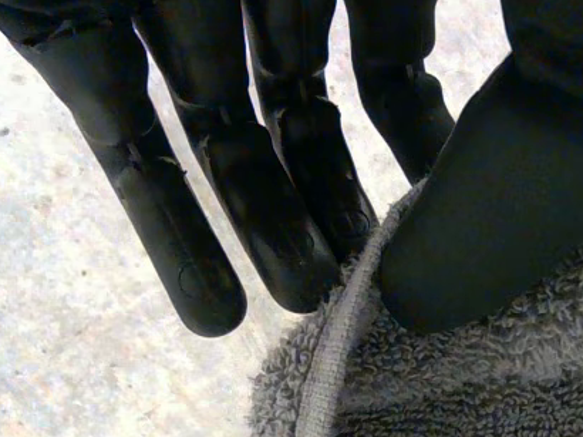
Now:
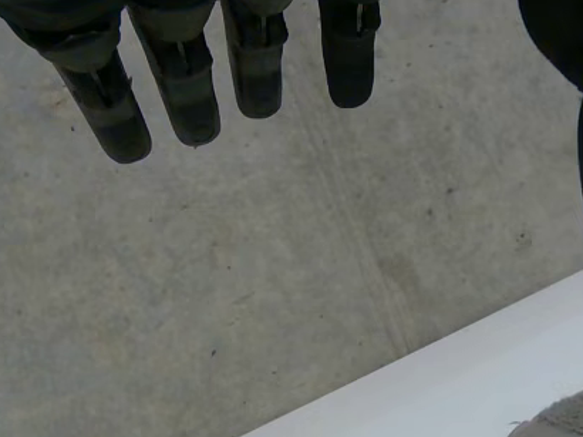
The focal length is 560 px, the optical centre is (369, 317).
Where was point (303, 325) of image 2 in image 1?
[211, 430]
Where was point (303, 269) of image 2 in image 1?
[205, 377]
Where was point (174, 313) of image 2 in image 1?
out of view
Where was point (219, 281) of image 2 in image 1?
[121, 400]
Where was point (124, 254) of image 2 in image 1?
[19, 388]
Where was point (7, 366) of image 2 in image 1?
out of view
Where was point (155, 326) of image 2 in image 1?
out of view
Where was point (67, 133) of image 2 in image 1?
out of view
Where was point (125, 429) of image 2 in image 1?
out of view
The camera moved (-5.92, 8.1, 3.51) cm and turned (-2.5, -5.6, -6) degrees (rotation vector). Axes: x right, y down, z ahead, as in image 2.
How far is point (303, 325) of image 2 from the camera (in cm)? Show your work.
Same point in image 1: (211, 430)
Lens distortion: small
Without the rotation = (211, 430) rotated by (2.5, 5.6, 6) degrees = (260, 389)
Shift in y = 389 - 325 = 64 px
Pixels from centre = 389 - 317 = 72 px
Depth = (focal length * move down - pixels from centre * move ahead) / shift = (560 * 8.1 - 72 * 3.51) / 64 = (4536 - 252.72) / 64 = 4283.28 / 64 = 66.9 cm
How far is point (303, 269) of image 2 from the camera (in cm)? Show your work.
Same point in image 1: (205, 377)
Lens distortion: small
Without the rotation = (205, 377) rotated by (2.5, 5.6, 6) degrees = (259, 337)
Shift in y = 337 - 269 = 68 px
Pixels from centre = 337 - 317 = 20 px
Depth = (focal length * move down - pixels from centre * move ahead) / shift = (560 * 8.1 - 20 * 3.51) / 68 = (4536 - 70.2) / 68 = 4465.8 / 68 = 65.7 cm
